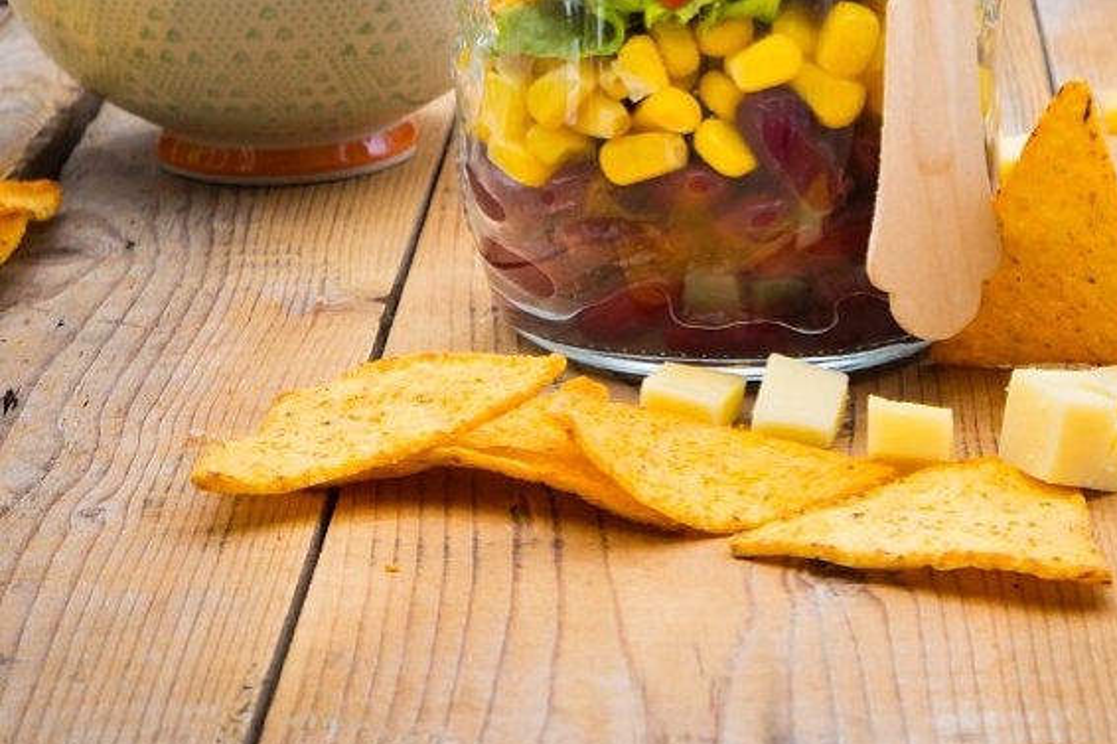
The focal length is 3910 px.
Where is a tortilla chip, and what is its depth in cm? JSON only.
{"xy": [948, 525], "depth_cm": 46.5}
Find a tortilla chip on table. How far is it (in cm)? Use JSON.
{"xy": [1086, 273], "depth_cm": 50.6}
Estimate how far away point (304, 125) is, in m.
0.604
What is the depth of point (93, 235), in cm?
58.7
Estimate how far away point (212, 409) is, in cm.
51.7
